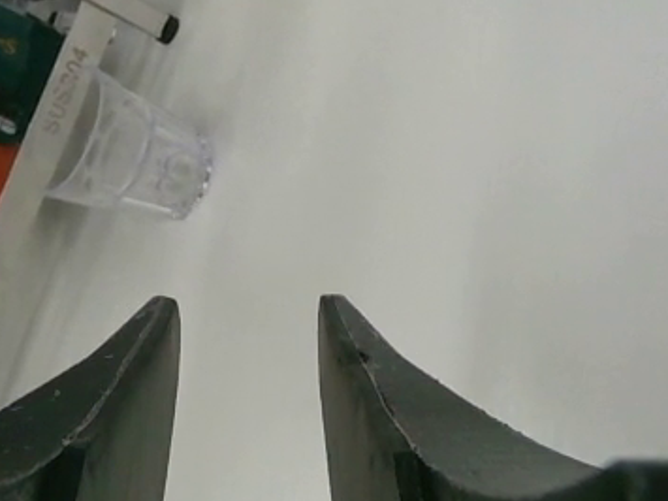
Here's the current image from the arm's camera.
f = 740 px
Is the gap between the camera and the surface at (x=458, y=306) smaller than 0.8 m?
yes
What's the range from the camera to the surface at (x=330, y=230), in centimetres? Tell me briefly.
The surface at (x=330, y=230) lies at roughly 37.8 cm from the camera.
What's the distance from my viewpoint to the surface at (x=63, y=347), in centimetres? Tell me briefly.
In camera coordinates, the surface at (x=63, y=347) has a depth of 54.3 cm.
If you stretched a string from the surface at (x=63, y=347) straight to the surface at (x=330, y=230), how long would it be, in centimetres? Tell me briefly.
distance from the surface at (x=63, y=347) to the surface at (x=330, y=230) is roughly 27.3 cm
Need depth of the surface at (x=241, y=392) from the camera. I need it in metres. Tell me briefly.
The surface at (x=241, y=392) has a depth from the camera of 0.390 m.
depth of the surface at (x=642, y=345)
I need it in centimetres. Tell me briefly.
The camera is separated from the surface at (x=642, y=345) by 25.9 cm.
